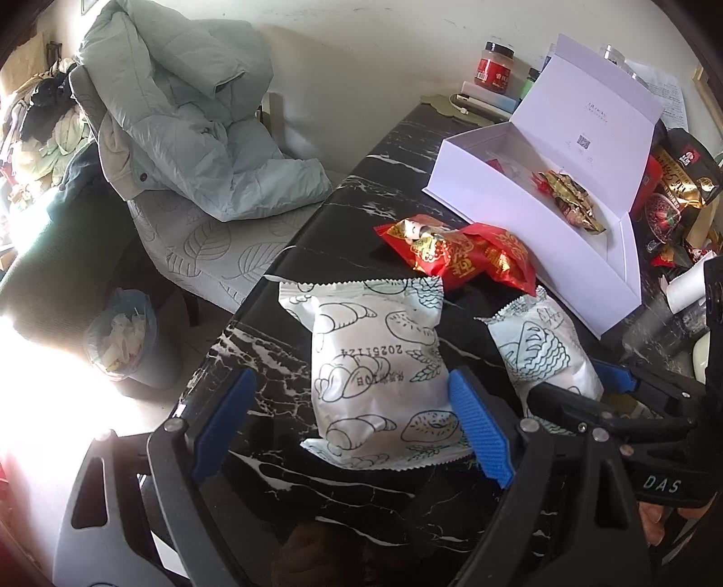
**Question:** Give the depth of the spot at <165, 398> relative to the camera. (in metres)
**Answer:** ~0.755 m.

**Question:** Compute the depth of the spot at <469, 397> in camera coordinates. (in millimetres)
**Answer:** ~89 mm.

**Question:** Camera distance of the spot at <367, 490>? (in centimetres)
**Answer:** ~11.2 cm.

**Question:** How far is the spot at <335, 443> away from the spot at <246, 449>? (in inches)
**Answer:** ~2.2 in.

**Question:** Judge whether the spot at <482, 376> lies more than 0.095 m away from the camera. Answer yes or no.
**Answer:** Yes.

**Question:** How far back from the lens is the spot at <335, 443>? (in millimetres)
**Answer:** ~96 mm.

